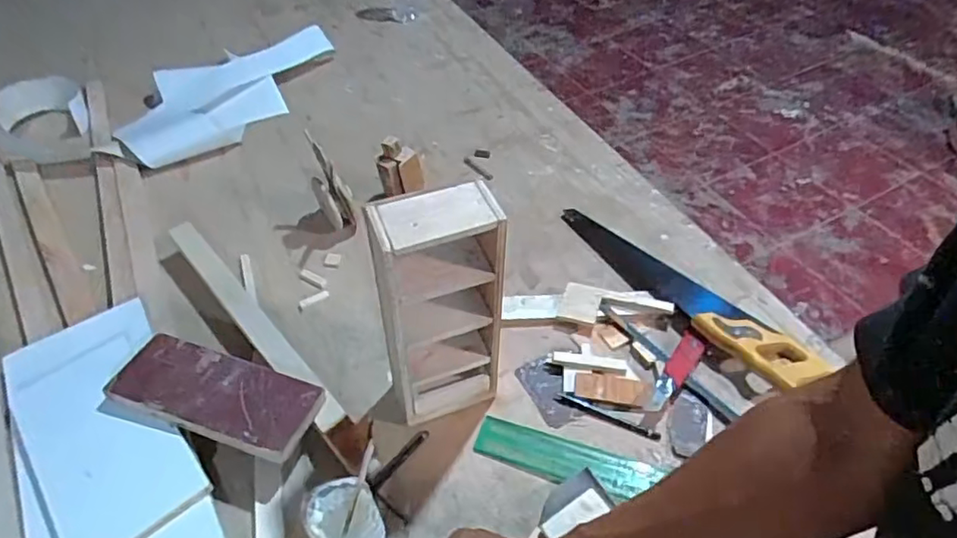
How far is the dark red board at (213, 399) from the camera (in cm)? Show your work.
Opposite edges: (126, 363), (307, 430)
Physical size ≈ 21.2 cm
Size in the image = √((307 - 126)² + (430 - 363)²) = 193 px
Focal length ≈ 600 px
Depth = focal length × physical size / size in the image = 600 × 21.2 / 193 = 65.9 cm
